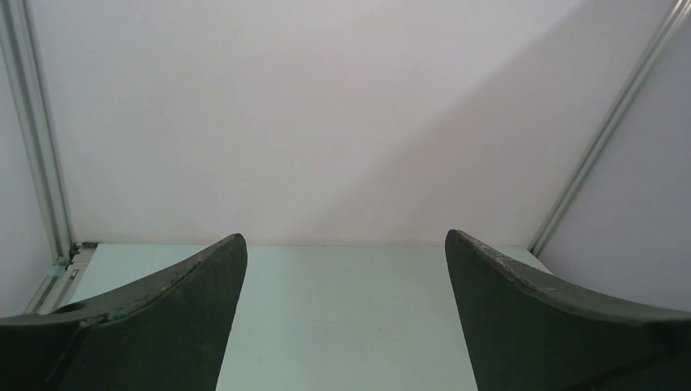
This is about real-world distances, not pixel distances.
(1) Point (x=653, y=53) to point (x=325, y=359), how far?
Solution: approx. 37.5 in
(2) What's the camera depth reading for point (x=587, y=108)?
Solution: approx. 33.0 in
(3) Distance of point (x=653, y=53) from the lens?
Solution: approx. 30.6 in
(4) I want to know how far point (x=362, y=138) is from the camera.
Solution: approx. 28.8 in
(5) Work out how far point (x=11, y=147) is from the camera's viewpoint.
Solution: approx. 20.7 in
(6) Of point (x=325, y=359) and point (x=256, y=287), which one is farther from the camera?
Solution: point (x=256, y=287)
